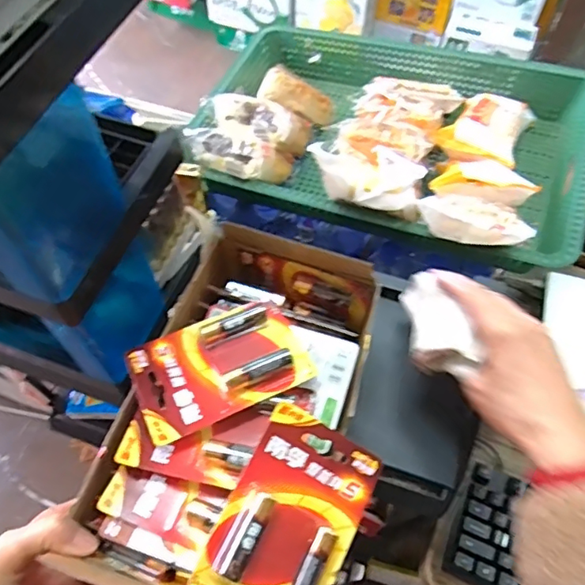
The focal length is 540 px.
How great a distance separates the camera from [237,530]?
311 millimetres

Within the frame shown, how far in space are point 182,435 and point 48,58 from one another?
9.01 inches

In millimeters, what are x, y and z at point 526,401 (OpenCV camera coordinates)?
(147, 68, 337)

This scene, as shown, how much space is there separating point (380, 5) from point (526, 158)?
120.1 centimetres

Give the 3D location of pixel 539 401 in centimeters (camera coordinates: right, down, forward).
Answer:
(15.2, 6.8, 33.1)

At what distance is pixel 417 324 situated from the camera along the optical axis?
1.412ft

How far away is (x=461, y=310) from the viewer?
1.305 feet

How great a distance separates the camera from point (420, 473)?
439mm

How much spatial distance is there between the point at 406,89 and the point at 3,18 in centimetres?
59.3

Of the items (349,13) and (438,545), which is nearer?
(438,545)

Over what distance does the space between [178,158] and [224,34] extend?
174.4 centimetres

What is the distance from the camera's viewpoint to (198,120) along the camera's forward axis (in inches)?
31.03

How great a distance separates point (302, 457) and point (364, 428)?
135 mm

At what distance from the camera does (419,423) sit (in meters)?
0.460

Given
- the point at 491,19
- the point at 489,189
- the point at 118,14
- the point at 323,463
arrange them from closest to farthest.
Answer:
1. the point at 118,14
2. the point at 323,463
3. the point at 489,189
4. the point at 491,19

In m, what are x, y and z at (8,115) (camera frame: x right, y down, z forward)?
(-0.130, -0.081, 0.246)

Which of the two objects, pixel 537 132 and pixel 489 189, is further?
pixel 537 132

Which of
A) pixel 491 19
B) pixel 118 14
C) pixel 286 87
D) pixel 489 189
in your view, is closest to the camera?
pixel 118 14

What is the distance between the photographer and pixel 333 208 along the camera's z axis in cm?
69.9

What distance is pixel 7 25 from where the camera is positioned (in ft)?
0.835

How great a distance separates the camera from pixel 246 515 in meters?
0.314

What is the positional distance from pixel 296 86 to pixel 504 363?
54.8 cm
